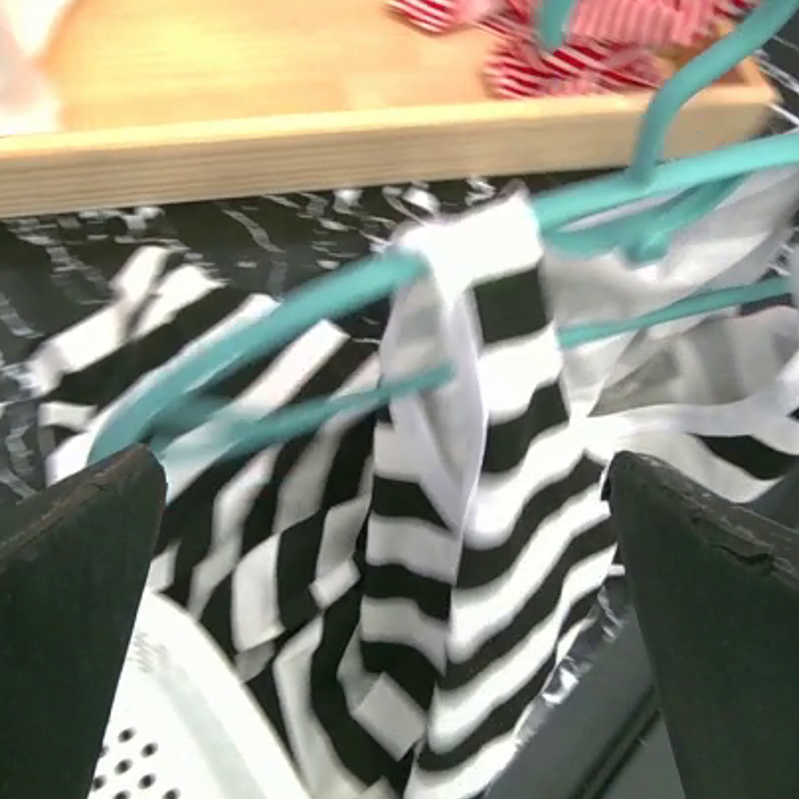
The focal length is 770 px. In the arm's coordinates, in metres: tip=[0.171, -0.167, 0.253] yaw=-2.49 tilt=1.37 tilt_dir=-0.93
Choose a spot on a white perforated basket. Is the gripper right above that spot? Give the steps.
White perforated basket: at (194, 760)
Spot straight below the gripper: (347, 643)
Gap right in the image ≈ -0.059 m
Gap up in the image ≈ -0.047 m
Image right, in the arm's axes = (cos(yaw), sin(yaw)) = (cos(-2.49), sin(-2.49)) = (-0.795, -0.606)
Image up, in the arm's axes = (-sin(yaw), cos(yaw)) = (0.606, -0.795)
Move = gap right · image right + gap up · image up = -0.059 · (-0.795, -0.606) + (-0.047) · (0.606, -0.795) = (0.018, 0.073) m
Goal = tip + move = (0.171, -0.167) + (0.018, 0.073) = (0.189, -0.094) m
Distance to move = √(0.018² + 0.073²) = 0.075 m
Lined up (within 0.02 m)? 0.075 ≥ 0.02, so no
